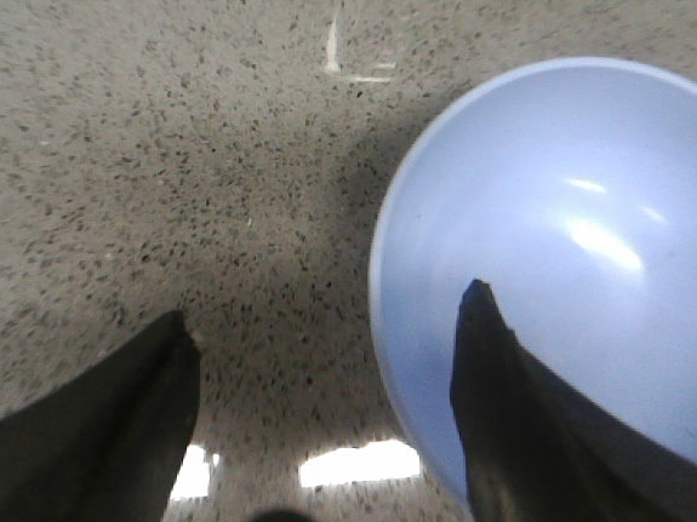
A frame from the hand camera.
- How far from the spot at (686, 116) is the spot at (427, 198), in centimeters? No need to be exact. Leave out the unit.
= 8
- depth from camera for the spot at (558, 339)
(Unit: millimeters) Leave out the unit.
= 216
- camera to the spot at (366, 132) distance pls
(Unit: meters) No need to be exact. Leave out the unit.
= 0.22
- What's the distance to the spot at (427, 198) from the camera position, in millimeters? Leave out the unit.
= 181
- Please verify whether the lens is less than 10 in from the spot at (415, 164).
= Yes
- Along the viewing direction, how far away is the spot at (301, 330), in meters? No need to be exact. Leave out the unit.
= 0.20
